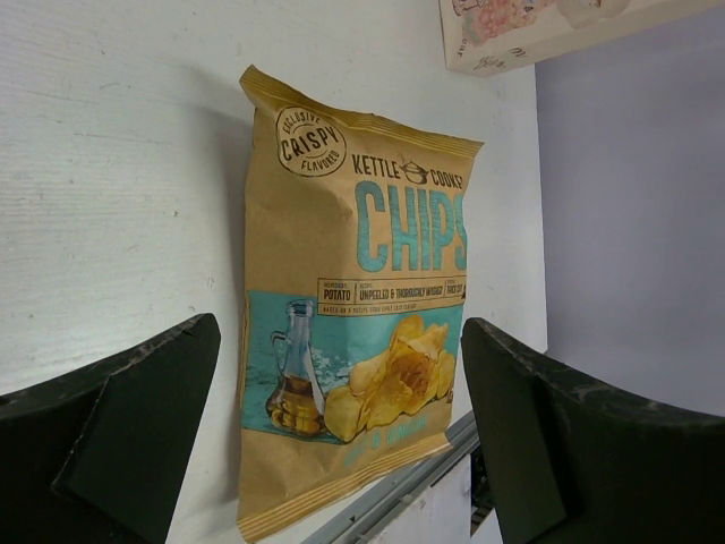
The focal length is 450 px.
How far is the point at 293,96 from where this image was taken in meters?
0.25

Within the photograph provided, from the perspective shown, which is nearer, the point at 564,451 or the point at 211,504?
the point at 564,451

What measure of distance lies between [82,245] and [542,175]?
0.76m

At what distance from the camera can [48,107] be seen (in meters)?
0.20

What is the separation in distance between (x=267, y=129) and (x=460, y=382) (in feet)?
1.26

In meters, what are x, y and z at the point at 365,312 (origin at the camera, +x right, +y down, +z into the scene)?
(0.007, 0.021, 0.263)

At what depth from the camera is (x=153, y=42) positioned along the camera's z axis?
243mm

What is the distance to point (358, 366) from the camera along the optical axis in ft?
0.87

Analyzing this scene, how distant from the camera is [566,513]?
0.251ft

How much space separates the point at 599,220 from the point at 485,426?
74.4cm

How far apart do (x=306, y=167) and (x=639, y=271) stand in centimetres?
69.0

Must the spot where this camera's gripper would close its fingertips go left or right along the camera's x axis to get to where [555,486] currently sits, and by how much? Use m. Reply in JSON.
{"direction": "right", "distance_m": 0.042}

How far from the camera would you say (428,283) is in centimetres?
29.4

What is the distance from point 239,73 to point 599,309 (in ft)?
2.37

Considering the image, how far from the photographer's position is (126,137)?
232 mm

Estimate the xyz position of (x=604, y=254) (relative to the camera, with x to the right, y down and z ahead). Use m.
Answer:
(0.427, -0.037, 0.752)

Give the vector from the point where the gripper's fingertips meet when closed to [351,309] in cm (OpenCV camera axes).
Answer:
(0.4, 0.3, 11.0)

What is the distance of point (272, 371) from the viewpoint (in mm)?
275

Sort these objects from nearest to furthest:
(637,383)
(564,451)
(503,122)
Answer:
1. (564,451)
2. (503,122)
3. (637,383)

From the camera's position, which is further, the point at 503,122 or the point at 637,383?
the point at 637,383

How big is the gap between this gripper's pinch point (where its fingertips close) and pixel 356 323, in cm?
11.3

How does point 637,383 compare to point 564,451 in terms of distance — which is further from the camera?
point 637,383

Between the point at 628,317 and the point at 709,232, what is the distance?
0.17 meters

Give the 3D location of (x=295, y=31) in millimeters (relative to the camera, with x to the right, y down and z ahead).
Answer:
(-43, -179, 323)

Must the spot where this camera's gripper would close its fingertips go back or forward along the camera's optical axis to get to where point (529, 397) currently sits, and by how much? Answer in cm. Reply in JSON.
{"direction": "back", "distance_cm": 5.8}

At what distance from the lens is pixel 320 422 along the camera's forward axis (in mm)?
265

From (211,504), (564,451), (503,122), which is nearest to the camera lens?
(564,451)
